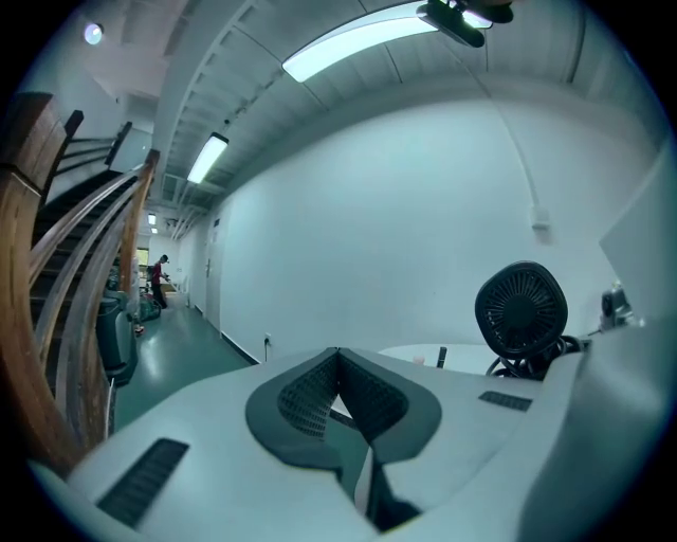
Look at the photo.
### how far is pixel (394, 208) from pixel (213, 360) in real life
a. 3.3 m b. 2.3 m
b.

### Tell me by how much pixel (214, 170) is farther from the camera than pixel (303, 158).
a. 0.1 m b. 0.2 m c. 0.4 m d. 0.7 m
d.

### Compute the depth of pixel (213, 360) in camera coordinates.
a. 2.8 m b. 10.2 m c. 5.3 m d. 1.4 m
d.

